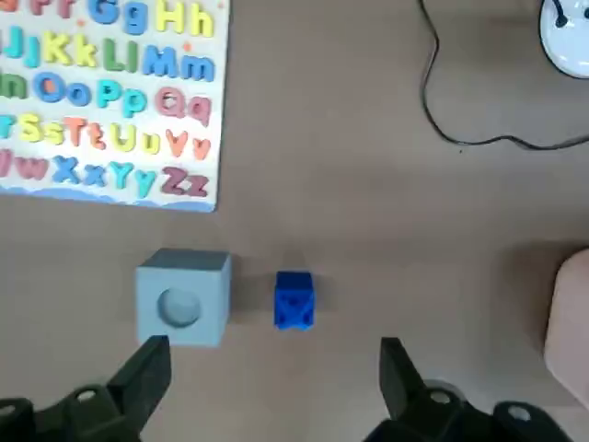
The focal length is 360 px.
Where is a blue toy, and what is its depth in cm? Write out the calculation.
Pixel: (294, 299)
Endpoints: (273, 300), (315, 300)
Size in pixels = 315 − 273 = 42 px
Physical size ≈ 4.7 cm
Distance = focal length × physical size ÷ size in pixels = 360 × 4.7 ÷ 42 = 40.3 cm
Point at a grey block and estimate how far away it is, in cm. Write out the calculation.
Pixel: (183, 297)
Endpoints: (180, 345), (184, 250)
Size in pixels = √((184 − 180)² + (345 − 250)²) = 95 px
Physical size ≈ 11.2 cm
Distance = focal length × physical size ÷ size in pixels = 360 × 11.2 ÷ 95 = 42.4 cm
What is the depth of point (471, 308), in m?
0.49
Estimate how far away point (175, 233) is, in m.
0.45
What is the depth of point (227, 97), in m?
0.42
